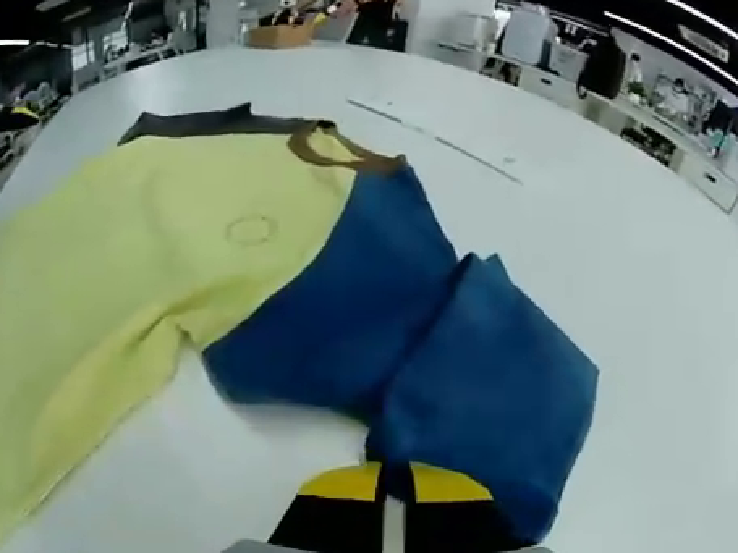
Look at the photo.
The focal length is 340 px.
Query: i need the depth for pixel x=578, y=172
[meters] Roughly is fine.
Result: 0.36
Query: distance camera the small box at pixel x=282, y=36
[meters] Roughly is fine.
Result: 1.02
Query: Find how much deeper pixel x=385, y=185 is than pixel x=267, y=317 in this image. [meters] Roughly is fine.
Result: 0.10
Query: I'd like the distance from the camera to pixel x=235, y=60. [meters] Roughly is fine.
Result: 0.82
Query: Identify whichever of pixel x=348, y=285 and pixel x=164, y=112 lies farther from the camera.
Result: pixel x=164, y=112
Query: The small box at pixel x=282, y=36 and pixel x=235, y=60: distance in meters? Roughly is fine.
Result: 0.32
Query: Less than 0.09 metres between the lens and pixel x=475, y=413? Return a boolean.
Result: False
